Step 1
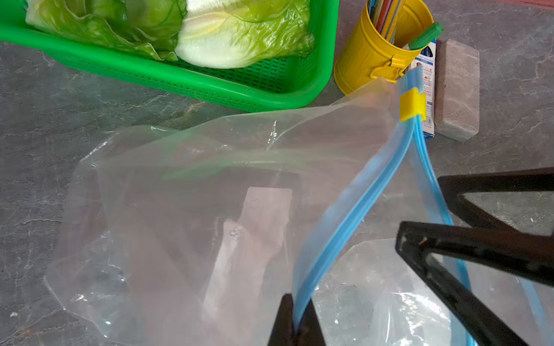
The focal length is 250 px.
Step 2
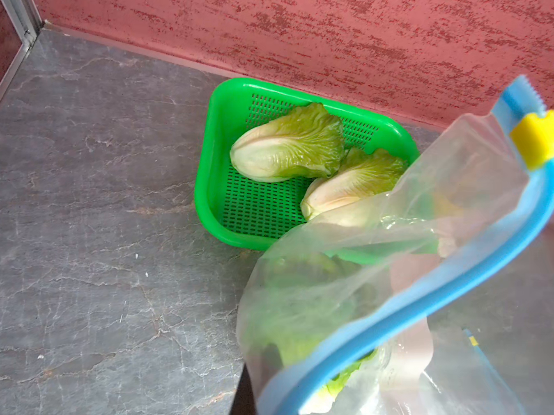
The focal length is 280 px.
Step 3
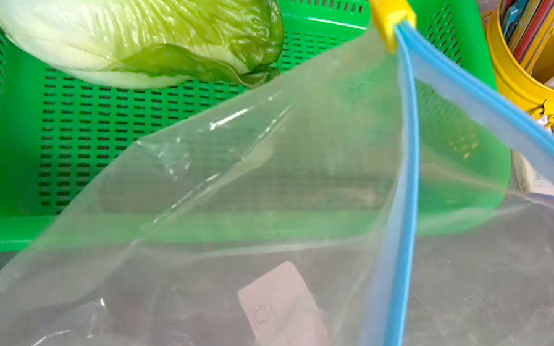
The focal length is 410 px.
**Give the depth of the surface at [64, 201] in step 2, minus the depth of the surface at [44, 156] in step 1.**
6.9 centimeters

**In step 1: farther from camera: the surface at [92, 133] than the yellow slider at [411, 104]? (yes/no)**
yes

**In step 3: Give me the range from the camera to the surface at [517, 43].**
31.2 centimeters

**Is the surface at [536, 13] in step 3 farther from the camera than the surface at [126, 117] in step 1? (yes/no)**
no

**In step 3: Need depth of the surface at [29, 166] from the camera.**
34.0 centimeters

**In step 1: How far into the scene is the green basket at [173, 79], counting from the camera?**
25.0 centimeters

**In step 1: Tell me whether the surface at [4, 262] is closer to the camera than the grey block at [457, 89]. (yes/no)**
yes

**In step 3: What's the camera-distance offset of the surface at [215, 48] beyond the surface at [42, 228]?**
7.6 centimeters

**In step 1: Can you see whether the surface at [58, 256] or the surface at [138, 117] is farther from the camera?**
the surface at [138, 117]

